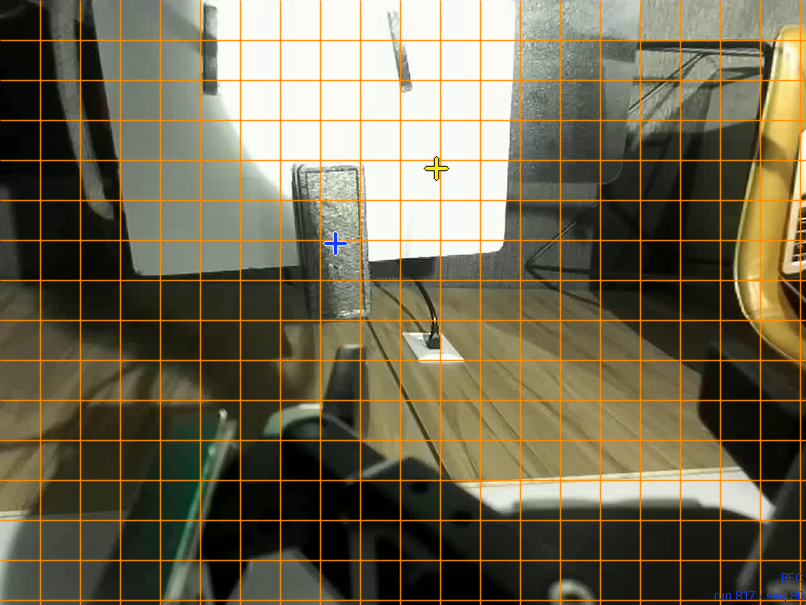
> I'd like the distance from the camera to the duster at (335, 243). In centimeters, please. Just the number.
47.1
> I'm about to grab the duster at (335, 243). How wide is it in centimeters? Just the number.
5.2
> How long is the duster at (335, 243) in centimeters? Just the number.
12.2
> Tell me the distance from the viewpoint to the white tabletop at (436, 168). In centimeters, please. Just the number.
49.0
